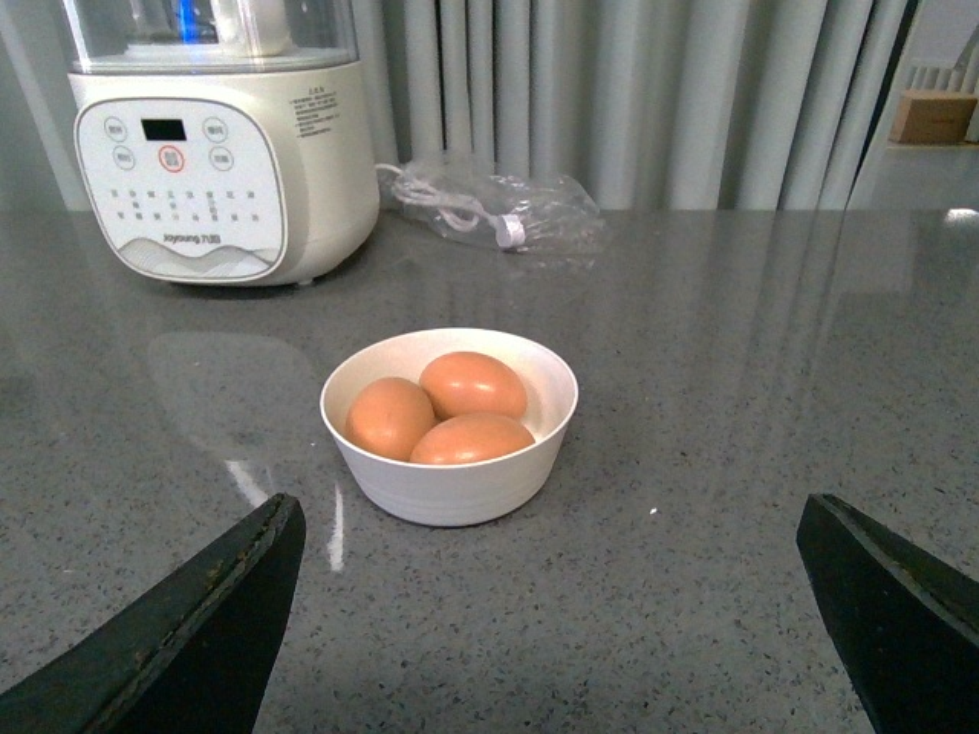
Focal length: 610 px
1. How far ahead of the fingertips, in the direction they point, is the bowl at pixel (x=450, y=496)? A rough figure will do.
4 inches.
2. Before grasping the bowl, does the gripper need to go left?
Yes.
